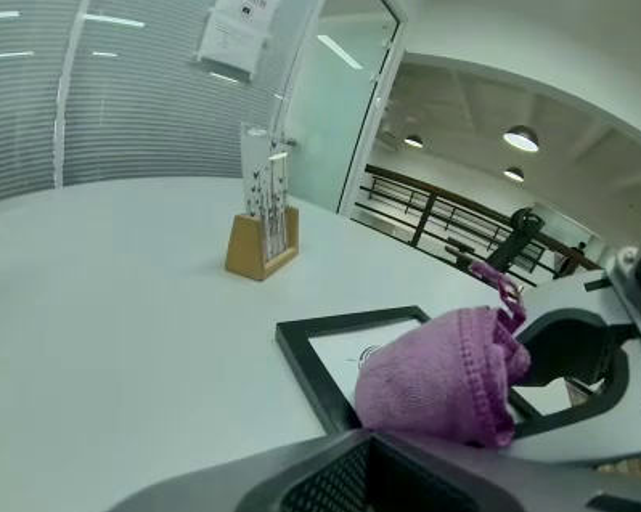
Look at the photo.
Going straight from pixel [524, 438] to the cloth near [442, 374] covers 5.3 centimetres.
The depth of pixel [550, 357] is 8.8 centimetres.
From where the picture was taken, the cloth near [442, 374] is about 7.1 centimetres away.
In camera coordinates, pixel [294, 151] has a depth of 238.2 centimetres.
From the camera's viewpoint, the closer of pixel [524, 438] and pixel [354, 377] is pixel [524, 438].
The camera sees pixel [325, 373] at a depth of 13.3 centimetres.
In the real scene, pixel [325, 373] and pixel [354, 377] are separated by 2.1 centimetres, point to point.
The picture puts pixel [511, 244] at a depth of 120.2 centimetres.
